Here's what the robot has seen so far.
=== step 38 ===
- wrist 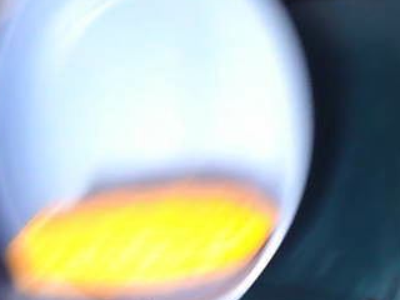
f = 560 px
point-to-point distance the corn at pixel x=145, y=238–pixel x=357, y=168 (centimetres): 9.8
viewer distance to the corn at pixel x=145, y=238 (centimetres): 25.0
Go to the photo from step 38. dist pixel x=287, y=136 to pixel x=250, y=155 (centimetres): 2.9
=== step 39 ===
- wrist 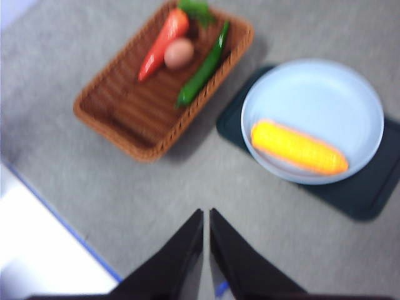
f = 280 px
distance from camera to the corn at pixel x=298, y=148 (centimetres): 38.9
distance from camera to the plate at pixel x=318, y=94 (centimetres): 46.0
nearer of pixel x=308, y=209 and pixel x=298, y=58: pixel x=308, y=209
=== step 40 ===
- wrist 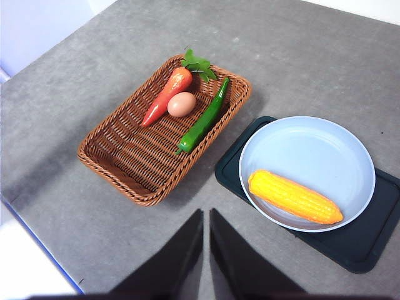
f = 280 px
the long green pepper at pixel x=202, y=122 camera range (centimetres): 51.0
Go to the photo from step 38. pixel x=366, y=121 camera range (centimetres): 23.7
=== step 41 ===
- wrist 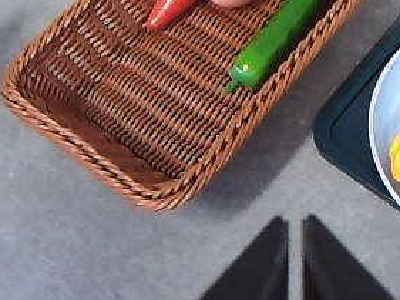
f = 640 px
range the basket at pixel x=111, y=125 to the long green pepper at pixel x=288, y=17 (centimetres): 16.6
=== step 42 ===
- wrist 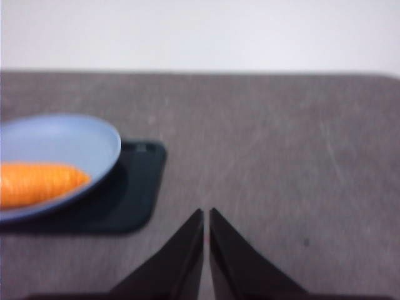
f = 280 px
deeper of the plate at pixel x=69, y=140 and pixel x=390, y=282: plate at pixel x=69, y=140
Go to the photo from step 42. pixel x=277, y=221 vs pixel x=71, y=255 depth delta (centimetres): 3.7
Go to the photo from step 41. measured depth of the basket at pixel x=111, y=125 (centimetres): 53.1
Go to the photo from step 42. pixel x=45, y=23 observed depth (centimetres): 65.5
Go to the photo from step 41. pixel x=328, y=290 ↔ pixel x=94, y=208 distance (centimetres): 43.3
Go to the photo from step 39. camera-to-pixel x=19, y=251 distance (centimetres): 44.7
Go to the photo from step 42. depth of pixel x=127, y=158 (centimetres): 36.7
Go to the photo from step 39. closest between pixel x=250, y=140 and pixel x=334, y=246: pixel x=334, y=246
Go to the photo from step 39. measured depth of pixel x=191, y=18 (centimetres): 52.5
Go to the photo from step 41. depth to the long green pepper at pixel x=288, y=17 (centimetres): 49.6
